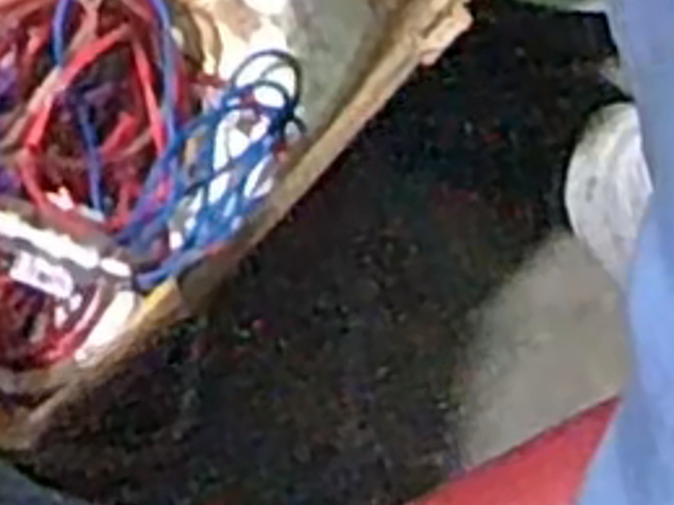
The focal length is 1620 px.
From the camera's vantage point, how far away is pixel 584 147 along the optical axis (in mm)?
841

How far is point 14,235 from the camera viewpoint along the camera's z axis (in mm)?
740

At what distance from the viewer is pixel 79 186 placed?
77.0cm

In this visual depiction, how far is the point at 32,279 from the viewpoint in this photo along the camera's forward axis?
74.3 centimetres

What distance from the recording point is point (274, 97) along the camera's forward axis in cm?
75.8

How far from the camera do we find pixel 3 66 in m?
0.751

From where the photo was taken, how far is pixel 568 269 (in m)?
0.863
